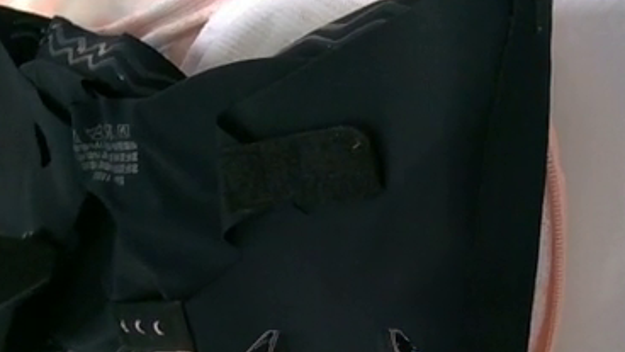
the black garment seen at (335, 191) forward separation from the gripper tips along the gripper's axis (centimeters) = 4.3
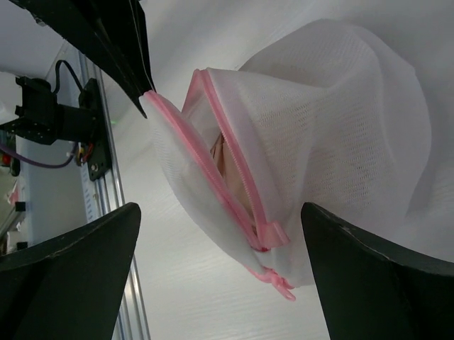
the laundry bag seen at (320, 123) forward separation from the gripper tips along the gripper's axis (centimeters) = 3.0
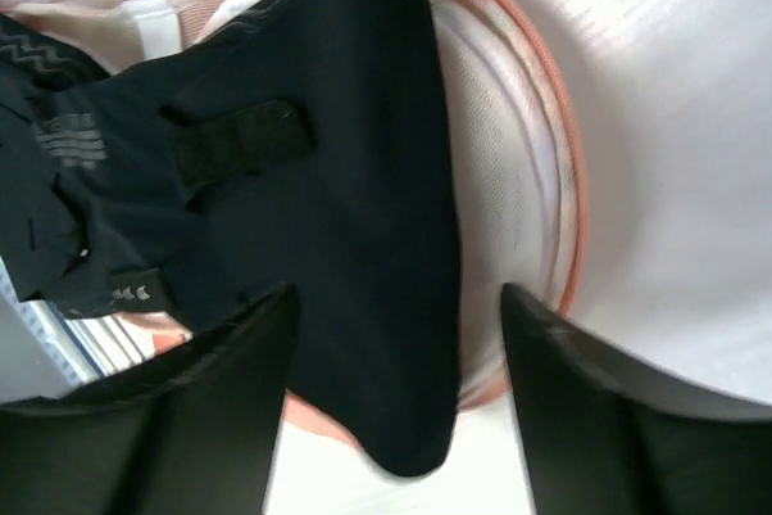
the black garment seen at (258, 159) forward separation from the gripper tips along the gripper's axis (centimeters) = 3.6
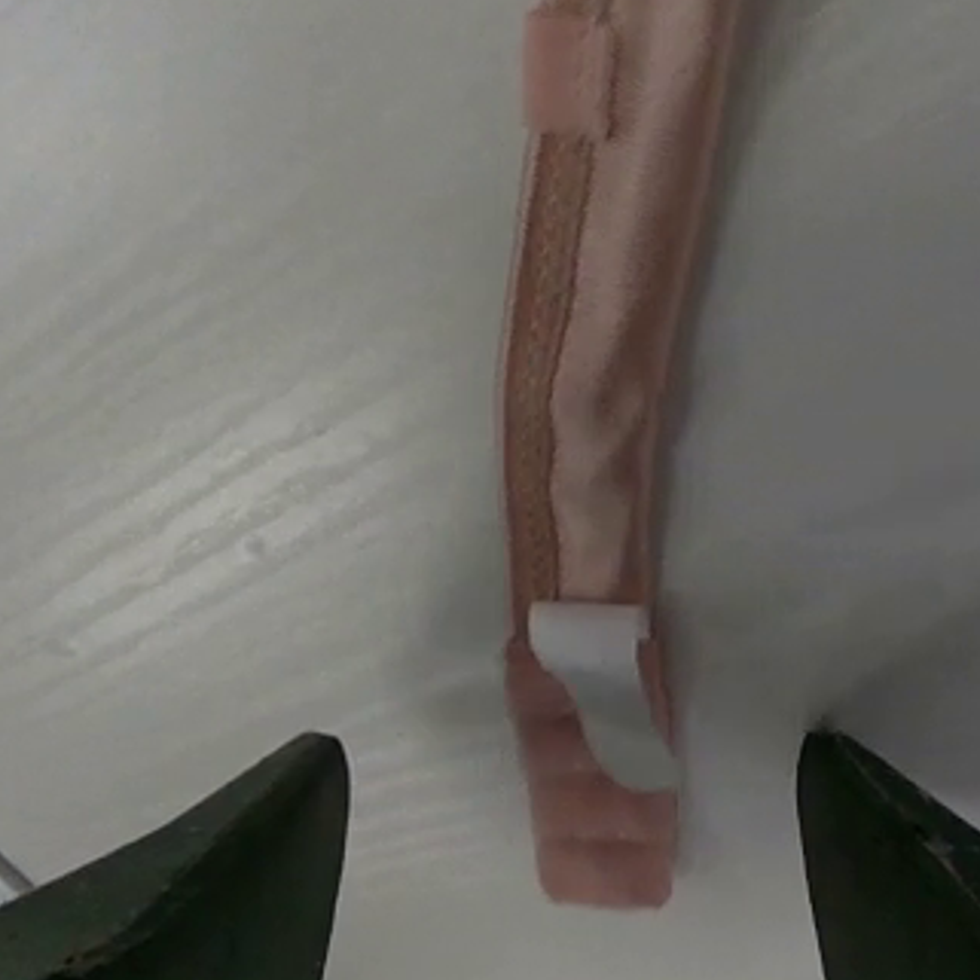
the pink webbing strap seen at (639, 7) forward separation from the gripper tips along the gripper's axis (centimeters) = 1.9
